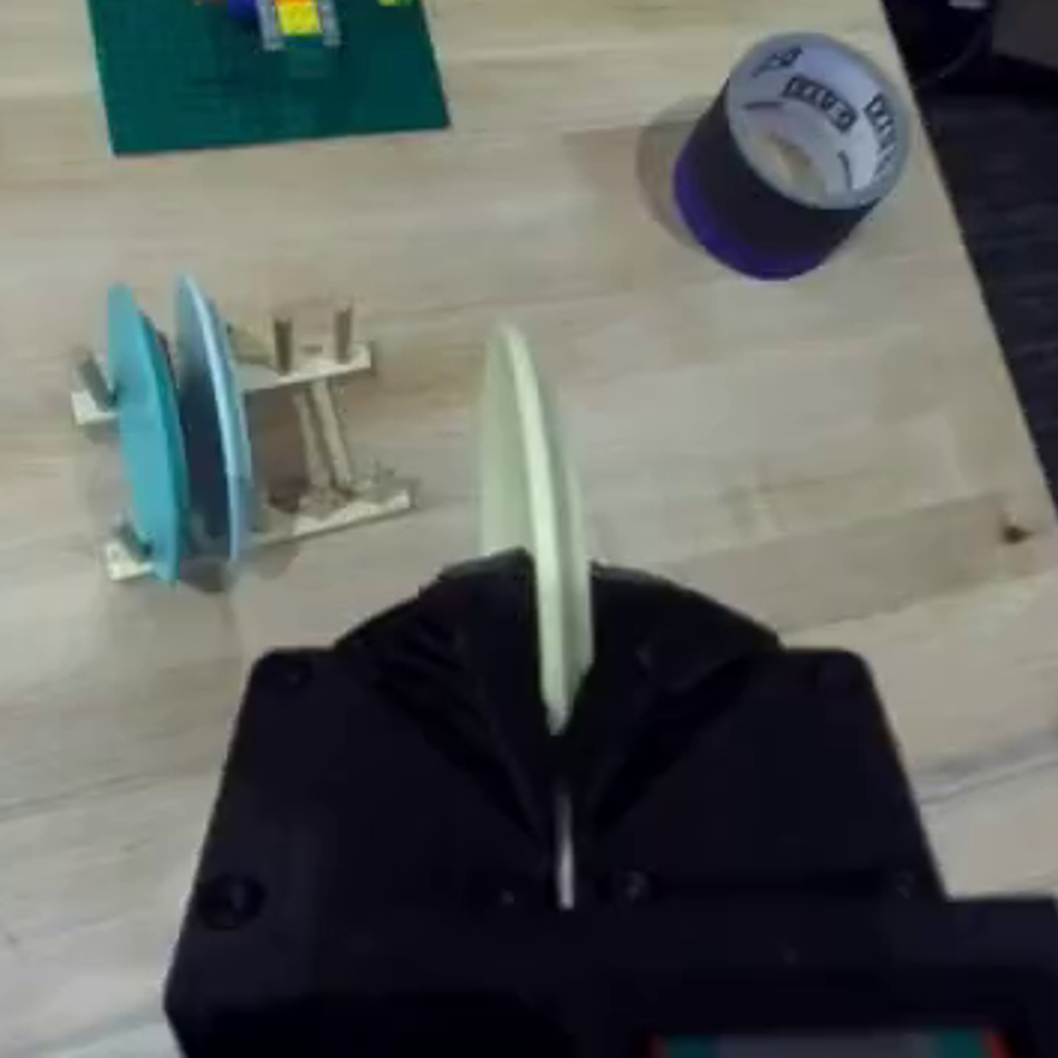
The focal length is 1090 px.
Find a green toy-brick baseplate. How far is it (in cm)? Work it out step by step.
Position in the image: (201, 88)
Edges: (99, 69), (430, 42)
Apparent size = √((430 − 99)² + (69 − 42)²) = 332 px
Physical size ≈ 16.0 cm
Depth = focal length × physical size ÷ apparent size = 1090 × 16.0 ÷ 332 = 52.5 cm
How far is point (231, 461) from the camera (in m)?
0.373
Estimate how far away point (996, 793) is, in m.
0.526
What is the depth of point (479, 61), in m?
0.566
